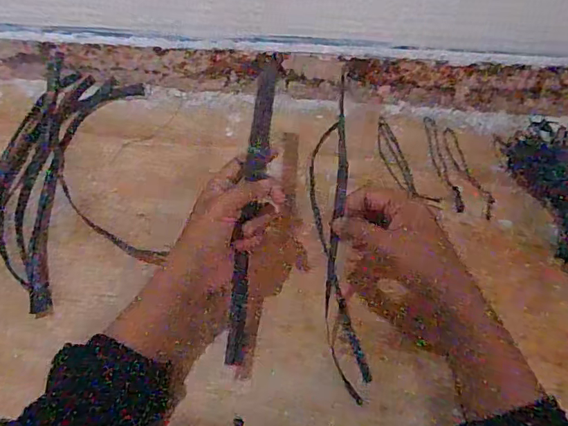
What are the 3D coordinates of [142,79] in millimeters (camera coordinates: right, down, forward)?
(-167, -157, 537)

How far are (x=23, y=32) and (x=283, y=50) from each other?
29.8 cm

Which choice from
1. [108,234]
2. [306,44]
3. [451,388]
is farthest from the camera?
[306,44]

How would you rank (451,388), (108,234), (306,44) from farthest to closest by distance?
1. (306,44)
2. (108,234)
3. (451,388)

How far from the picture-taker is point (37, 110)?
1.650ft

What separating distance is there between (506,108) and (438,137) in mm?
90

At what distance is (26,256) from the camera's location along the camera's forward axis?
42.7 centimetres

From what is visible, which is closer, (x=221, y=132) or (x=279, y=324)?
(x=279, y=324)

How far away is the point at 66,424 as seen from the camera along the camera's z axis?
0.340 meters

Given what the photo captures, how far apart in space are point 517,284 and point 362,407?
19.0 cm

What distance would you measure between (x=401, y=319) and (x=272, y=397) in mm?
133

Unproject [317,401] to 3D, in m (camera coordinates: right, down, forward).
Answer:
(0.028, 0.161, 0.399)

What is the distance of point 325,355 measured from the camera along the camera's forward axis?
1.351 ft

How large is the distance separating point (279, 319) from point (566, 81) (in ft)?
1.346

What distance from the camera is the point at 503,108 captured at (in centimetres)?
54.4

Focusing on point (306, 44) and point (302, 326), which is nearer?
point (302, 326)

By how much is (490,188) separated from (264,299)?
0.848ft

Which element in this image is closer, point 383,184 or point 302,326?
point 302,326

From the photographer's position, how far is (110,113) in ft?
1.697

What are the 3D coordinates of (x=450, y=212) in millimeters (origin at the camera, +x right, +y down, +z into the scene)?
(166, 0, 478)

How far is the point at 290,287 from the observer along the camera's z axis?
1.441 ft

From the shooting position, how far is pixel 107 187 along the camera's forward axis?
0.479 metres

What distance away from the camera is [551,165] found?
479mm
